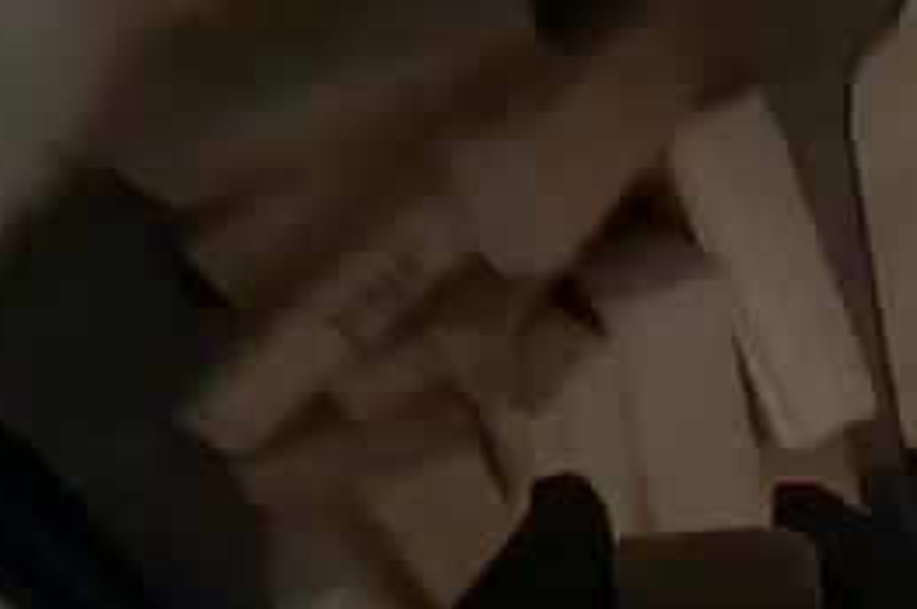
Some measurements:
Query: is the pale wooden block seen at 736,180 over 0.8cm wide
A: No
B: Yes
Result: B
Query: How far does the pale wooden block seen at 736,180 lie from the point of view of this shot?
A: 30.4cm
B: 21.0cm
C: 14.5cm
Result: B
